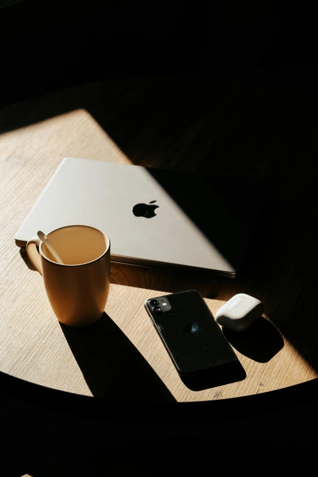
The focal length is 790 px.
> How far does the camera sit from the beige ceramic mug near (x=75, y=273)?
0.95 meters.
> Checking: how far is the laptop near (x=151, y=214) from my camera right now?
1.18 meters.
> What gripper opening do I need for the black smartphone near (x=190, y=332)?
0.07 meters.
